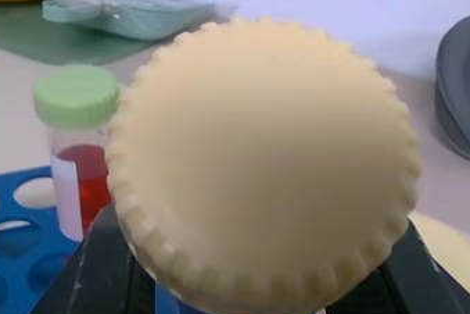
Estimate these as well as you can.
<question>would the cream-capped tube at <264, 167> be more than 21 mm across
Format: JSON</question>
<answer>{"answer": true}</answer>
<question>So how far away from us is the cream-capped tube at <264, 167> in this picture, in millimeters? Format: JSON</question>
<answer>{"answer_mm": 63}</answer>
